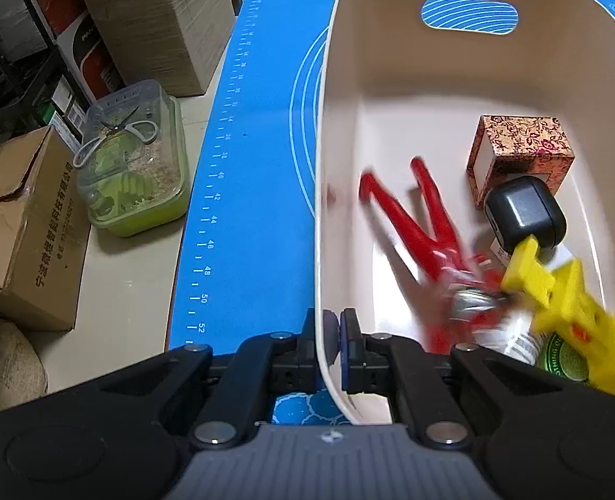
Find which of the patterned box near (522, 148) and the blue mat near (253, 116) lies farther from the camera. blue mat
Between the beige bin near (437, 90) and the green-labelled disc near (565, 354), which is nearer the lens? green-labelled disc
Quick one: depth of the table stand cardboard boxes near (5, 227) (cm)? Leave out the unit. 56.8
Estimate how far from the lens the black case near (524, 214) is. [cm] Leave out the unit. 18.7
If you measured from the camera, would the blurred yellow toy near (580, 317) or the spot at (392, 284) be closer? blurred yellow toy near (580, 317)
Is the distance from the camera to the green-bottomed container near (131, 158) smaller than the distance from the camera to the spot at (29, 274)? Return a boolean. False
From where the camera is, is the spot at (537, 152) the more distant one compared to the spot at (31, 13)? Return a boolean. False
